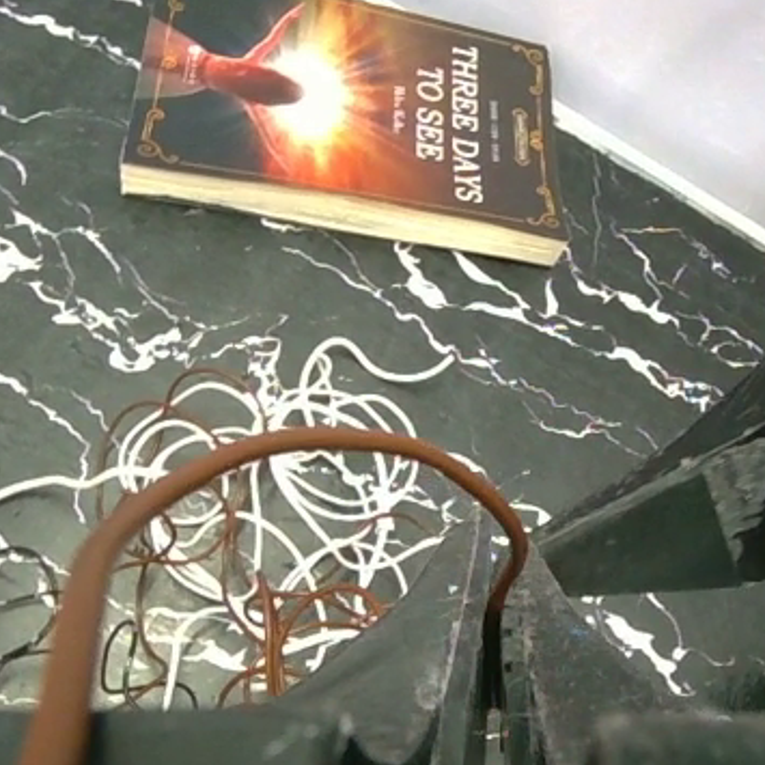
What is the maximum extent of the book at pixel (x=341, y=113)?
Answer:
20.6 cm
